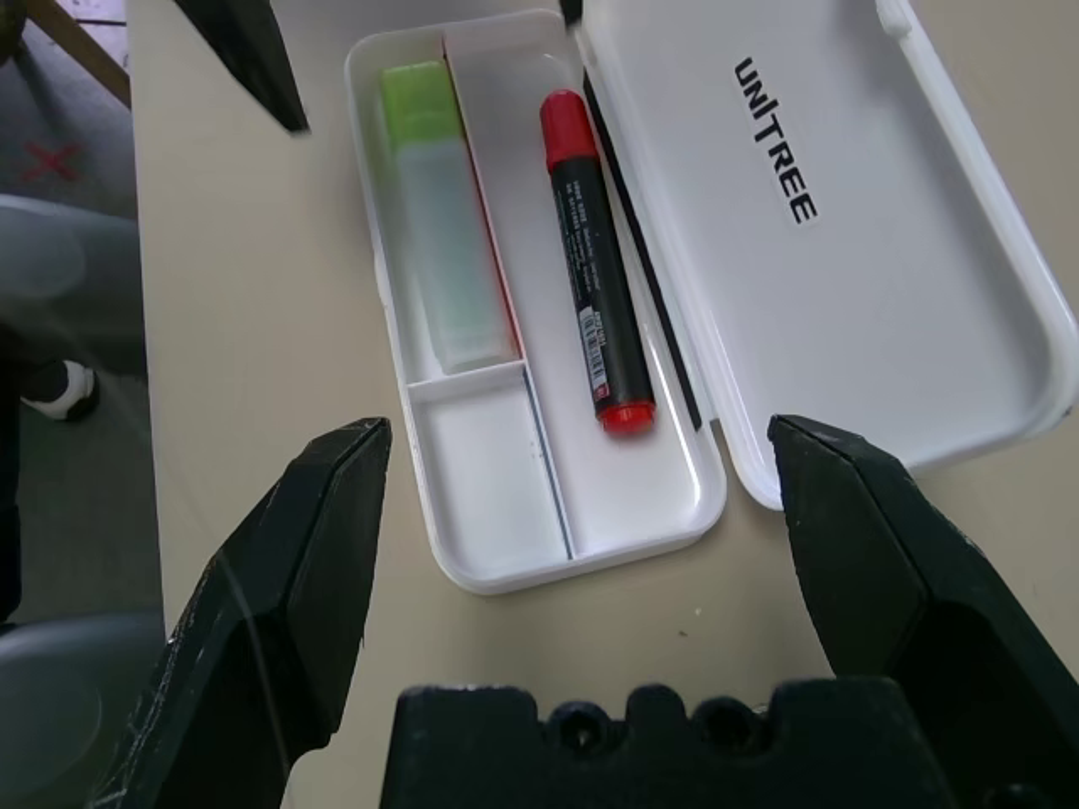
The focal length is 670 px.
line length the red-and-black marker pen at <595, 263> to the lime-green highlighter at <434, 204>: 6 centimeters
